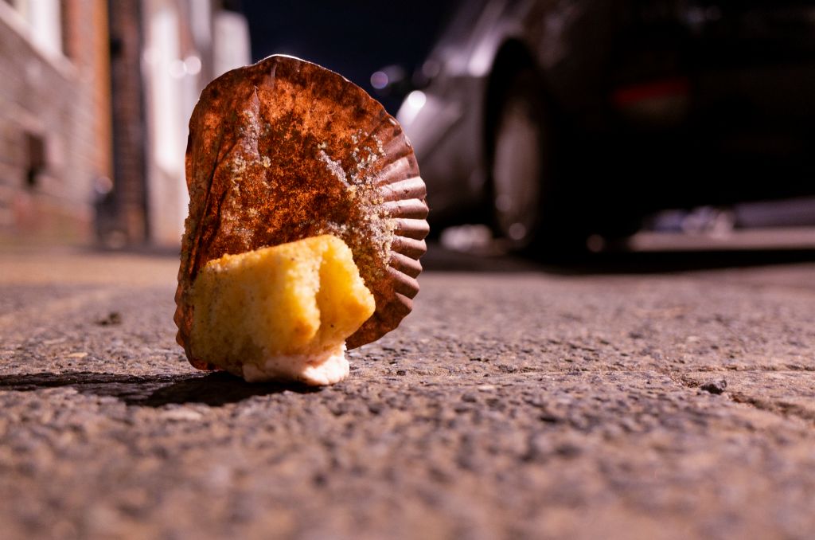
Along the camera's viewing axis, the yellow cake at pixel (281, 311) is 28.1 cm out.
Looking through the camera, the pleated paper liner at pixel (302, 180) is about 31.6 cm away.
Measured from the camera, the white frosting smear at pixel (302, 368) is 29.0 cm away.
In camera coordinates, the surface at (363, 169) has a depth of 31.4 cm.
In this image, the depth of the surface at (218, 205) is roughly 31.3 cm.
The distance from the pleated paper liner at pixel (302, 180) to the yellow cake at pixel (281, 311) is 5.2 cm.
